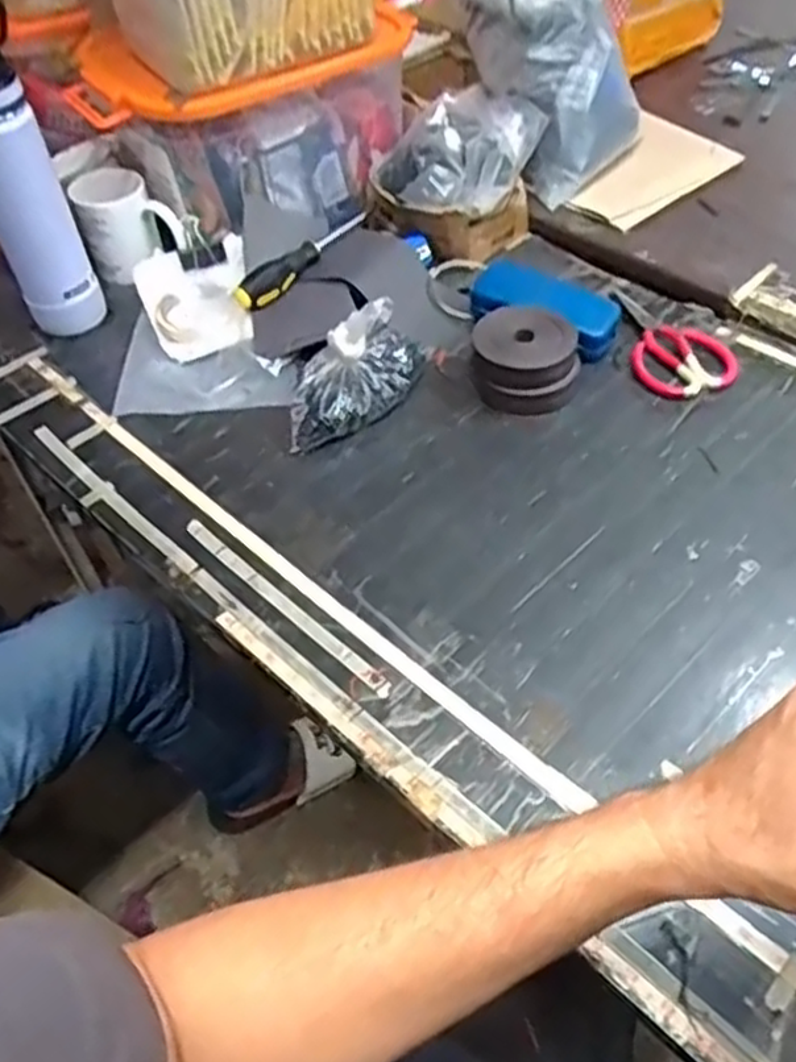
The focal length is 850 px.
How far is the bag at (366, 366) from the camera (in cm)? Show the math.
Edges: (290, 443), (425, 353)
Actual size ~ 15.1 cm
Apparent size = sqrt((425 - 290)**2 + (443 - 353)**2) = 162 px
Depth = focal length * actual size / apparent size = 850 * 15.1 / 162 = 79.2 cm
